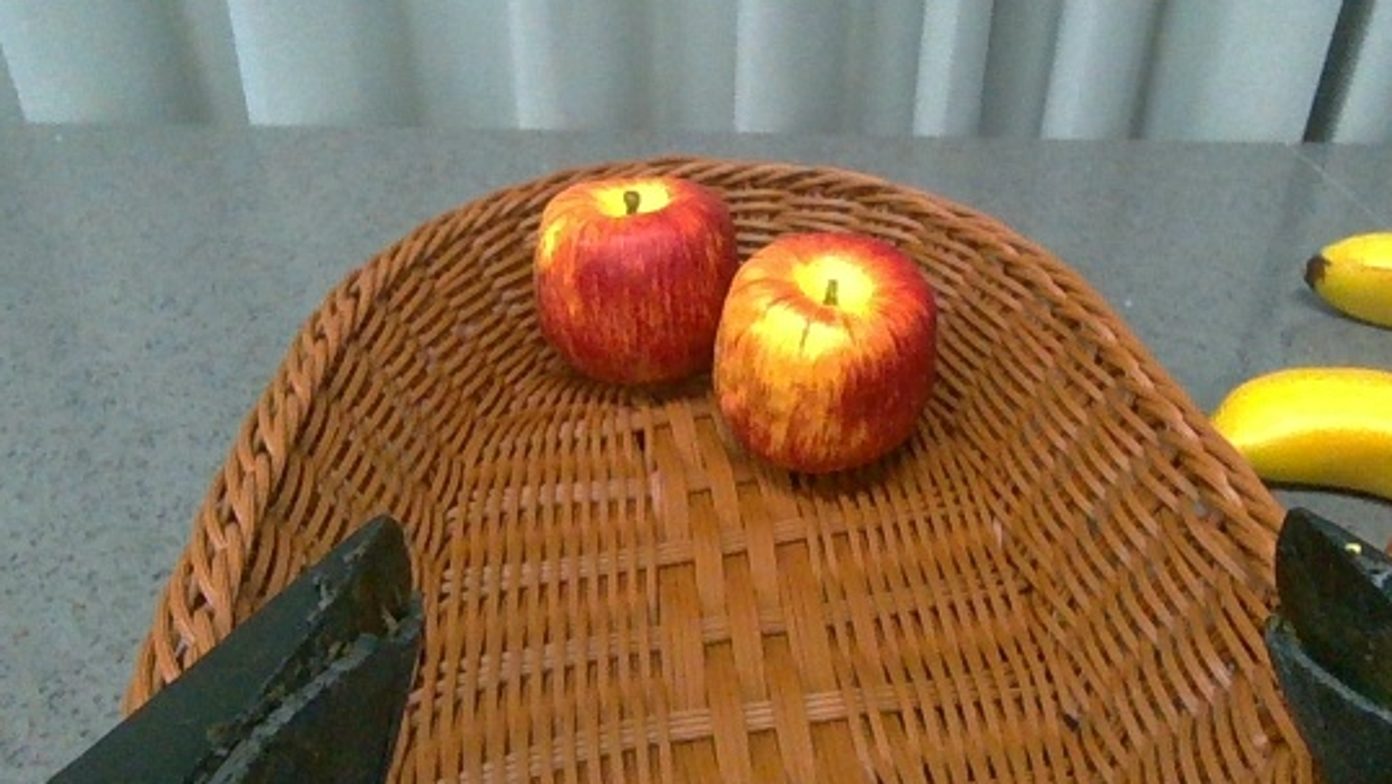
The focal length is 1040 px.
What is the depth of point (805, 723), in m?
0.249
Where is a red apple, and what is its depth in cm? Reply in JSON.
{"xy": [826, 340], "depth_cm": 28.7}
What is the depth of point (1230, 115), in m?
0.631
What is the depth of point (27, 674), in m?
0.269
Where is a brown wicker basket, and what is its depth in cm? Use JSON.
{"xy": [958, 676], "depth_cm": 26.0}
